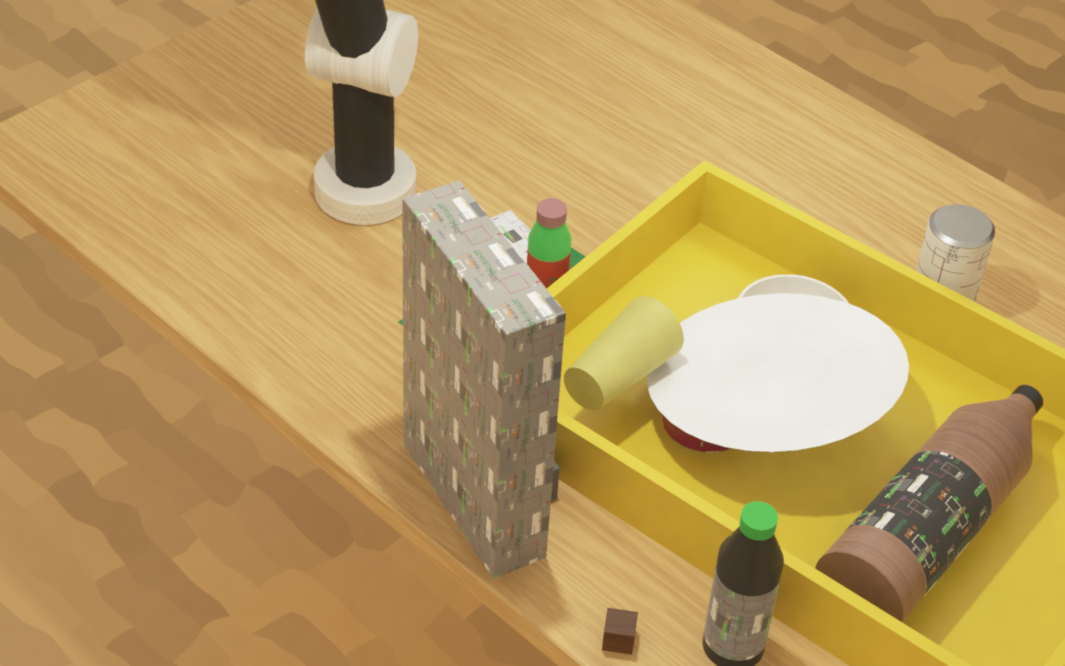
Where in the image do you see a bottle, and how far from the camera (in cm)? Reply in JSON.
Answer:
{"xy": [935, 504], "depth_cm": 161.2}

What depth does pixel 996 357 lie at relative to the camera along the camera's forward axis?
5.990 ft

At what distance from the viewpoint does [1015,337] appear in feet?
5.890

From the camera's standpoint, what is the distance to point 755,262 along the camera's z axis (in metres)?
1.957

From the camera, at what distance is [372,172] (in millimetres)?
1952

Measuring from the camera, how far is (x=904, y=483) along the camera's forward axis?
1635 millimetres

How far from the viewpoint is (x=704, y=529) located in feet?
5.327

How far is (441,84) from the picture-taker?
2.159 meters

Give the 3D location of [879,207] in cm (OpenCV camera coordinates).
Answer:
(38.3, -13.8, 203.5)

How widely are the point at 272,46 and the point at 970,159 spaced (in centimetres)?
139.7

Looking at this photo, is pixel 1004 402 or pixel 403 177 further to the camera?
pixel 403 177

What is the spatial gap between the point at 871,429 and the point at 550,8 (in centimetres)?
76.1

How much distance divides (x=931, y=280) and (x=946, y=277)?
0.016 metres

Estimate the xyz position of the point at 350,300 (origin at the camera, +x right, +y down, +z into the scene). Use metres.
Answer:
(-0.187, -0.034, 1.892)

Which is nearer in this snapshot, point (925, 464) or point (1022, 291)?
point (925, 464)

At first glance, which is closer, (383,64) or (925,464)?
(925,464)

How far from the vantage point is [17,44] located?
3.225m

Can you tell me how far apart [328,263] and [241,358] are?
0.529 ft
